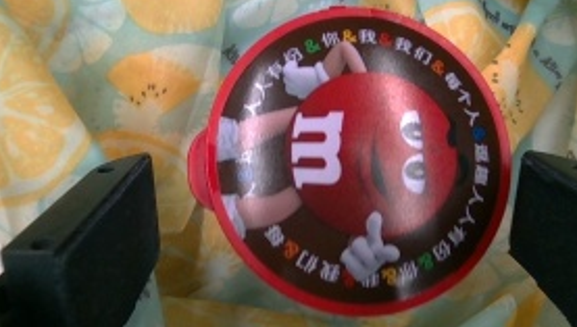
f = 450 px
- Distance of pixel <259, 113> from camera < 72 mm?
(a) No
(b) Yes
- a
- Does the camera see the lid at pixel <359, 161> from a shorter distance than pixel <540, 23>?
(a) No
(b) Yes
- b
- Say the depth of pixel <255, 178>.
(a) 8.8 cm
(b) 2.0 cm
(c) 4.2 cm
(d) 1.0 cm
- a
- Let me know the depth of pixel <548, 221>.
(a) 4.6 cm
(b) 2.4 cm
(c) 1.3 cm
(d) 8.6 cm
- d
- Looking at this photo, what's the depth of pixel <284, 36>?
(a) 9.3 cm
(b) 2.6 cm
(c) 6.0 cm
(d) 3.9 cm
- a
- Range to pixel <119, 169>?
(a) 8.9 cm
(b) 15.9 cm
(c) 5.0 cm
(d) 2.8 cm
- a
